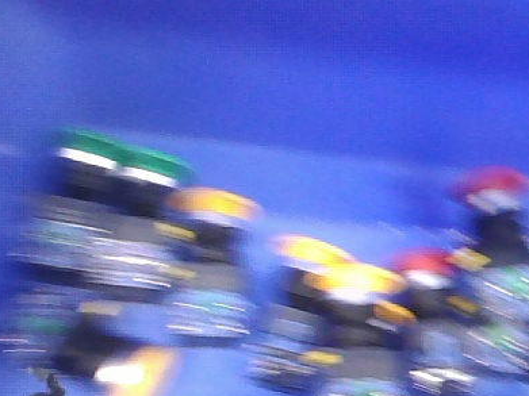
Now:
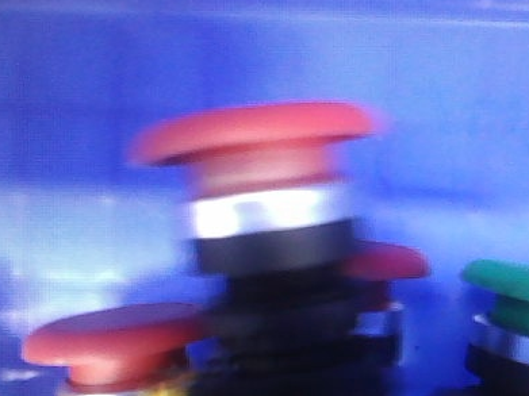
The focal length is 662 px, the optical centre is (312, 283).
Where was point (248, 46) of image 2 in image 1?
[441, 179]
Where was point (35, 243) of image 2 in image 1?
[359, 245]
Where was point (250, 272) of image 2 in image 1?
[497, 218]
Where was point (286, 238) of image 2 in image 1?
[508, 208]
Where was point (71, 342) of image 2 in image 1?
[416, 254]
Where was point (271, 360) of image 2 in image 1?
[504, 245]
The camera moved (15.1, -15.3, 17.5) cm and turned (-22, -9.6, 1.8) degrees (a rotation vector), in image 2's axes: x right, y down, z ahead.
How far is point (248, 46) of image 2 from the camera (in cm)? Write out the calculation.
Match in image 1: (441, 179)
Lens distortion: small
Without the rotation = (441, 179) rotated by (22, 9.6, -1.8) degrees = (585, -136)
Disparity in x = 585 - 248 = 337 px
Pixels from centre = 585 - 312 = 273 px
Depth = (focal length · move right - pixels from centre · move ahead) / disparity = (662 · 15.1 - 273 · 17.5) / 337 = (9996.2 - 4777.5) / 337 = 5218.7 / 337 = 15.5 cm
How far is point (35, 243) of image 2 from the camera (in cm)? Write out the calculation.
Match in image 1: (359, 245)
Lens distortion: small
Without the rotation = (359, 245) rotated by (22, 9.6, -1.8) degrees = (480, -39)
Disparity in x = 480 - 35 = 445 px
Pixels from centre = 480 - 312 = 168 px
Depth = (focal length · move right - pixels from centre · move ahead) / disparity = (662 · 15.1 - 168 · 17.5) / 445 = (9996.2 - 2940) / 445 = 7056.2 / 445 = 15.9 cm
